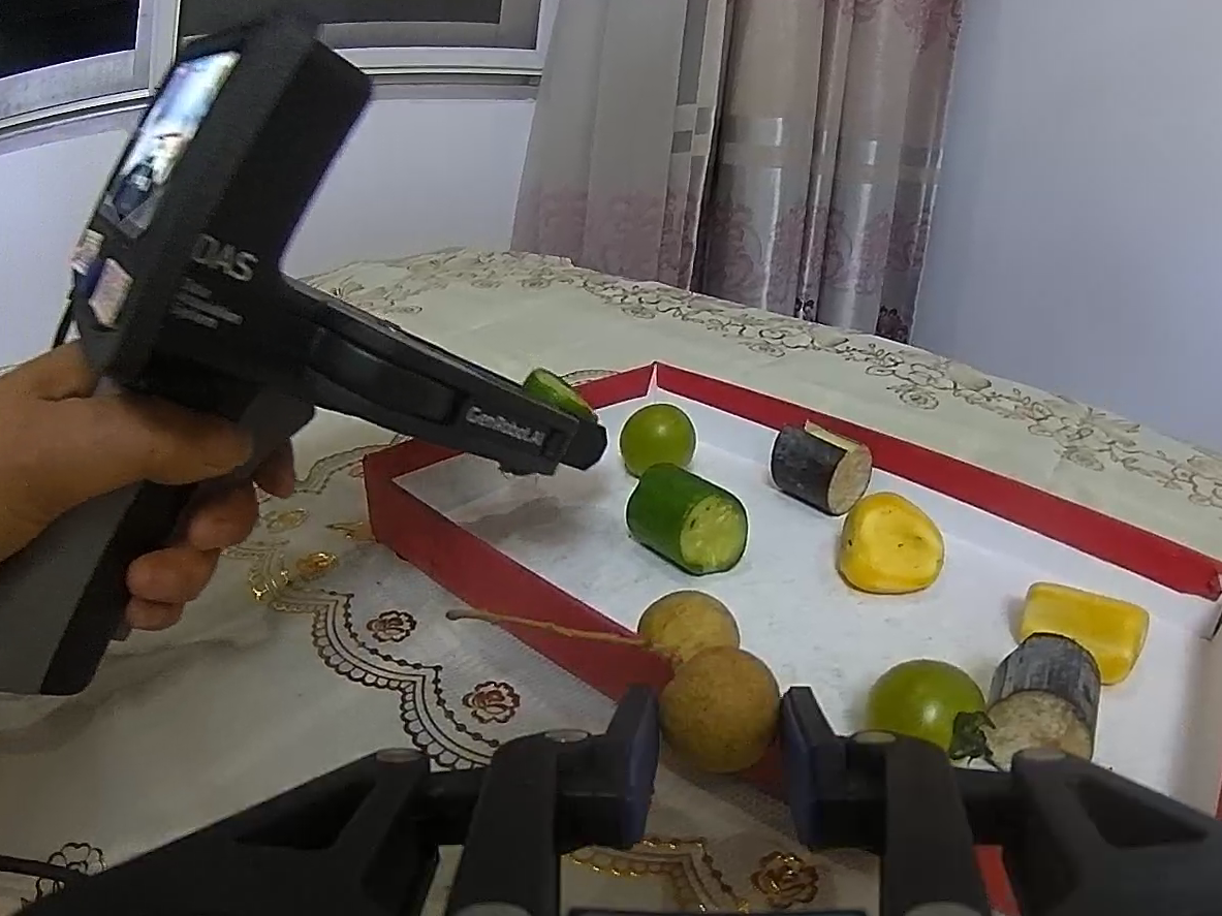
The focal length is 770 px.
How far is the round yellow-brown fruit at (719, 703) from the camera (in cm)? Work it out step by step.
True span ≈ 2.4 cm
Edges: (719, 646), (719, 772)
Span in pixels = 772 - 646 = 126 px
Distance from the camera = focal length × true span / span in pixels = 770 × 2.4 / 126 = 14.7 cm
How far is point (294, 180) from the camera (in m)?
0.134
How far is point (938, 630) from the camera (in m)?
0.275
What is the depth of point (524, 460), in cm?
20.8
